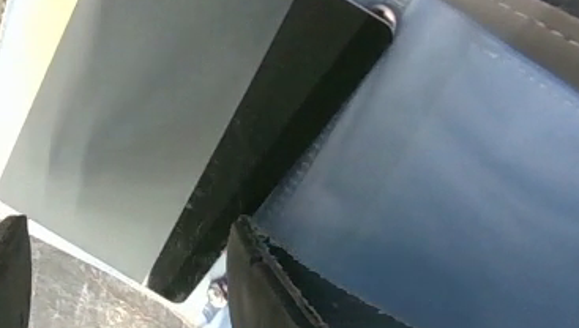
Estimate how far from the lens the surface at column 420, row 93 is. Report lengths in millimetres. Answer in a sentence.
The camera sees the surface at column 420, row 93 at a depth of 127mm.
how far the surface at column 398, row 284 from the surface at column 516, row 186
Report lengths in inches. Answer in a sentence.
The distance separating the surface at column 398, row 284 and the surface at column 516, row 186 is roughly 1.1in.
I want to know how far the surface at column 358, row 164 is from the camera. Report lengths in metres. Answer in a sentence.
The range from the camera to the surface at column 358, row 164 is 0.134m.
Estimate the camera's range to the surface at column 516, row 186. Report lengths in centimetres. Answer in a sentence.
In camera coordinates, the surface at column 516, row 186 has a depth of 12.6cm.
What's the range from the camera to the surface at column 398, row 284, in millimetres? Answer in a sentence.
The surface at column 398, row 284 is at a depth of 138mm.
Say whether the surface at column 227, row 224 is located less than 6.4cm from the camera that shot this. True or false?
False.
